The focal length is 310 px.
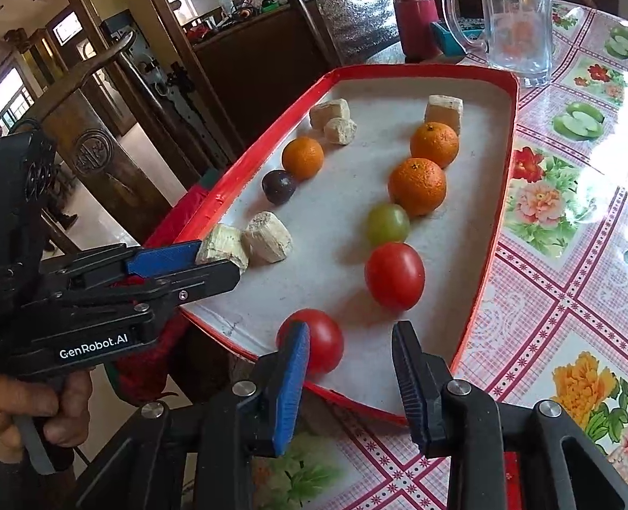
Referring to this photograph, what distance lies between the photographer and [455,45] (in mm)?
308

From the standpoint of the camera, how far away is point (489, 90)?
0.230 meters

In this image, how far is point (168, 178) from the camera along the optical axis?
79.81 inches

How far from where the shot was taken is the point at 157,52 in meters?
0.845

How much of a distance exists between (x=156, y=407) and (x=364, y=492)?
0.100 m

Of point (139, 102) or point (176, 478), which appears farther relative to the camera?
point (139, 102)

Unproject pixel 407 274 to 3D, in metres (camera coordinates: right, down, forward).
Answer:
(0.042, 0.009, 0.138)

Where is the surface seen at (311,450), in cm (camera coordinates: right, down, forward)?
(-0.4, 9.5, 13.1)

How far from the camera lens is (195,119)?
3.410 ft

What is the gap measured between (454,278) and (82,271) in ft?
0.730

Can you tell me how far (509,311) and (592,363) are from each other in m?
0.056

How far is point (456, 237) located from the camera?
0.552 ft

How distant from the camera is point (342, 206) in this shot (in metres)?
0.217

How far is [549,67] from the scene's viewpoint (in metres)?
0.219

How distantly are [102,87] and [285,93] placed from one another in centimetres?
361.4

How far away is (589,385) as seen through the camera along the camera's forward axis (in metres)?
0.095

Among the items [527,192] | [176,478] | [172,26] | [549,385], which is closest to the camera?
[176,478]

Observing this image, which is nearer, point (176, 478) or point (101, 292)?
point (176, 478)

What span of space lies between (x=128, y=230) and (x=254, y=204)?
52.5cm

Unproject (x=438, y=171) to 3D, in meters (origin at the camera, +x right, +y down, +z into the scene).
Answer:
(0.072, -0.049, 0.170)

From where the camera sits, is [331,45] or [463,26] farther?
[331,45]

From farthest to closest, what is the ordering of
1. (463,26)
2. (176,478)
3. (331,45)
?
1. (331,45)
2. (463,26)
3. (176,478)

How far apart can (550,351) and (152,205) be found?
2.407 feet
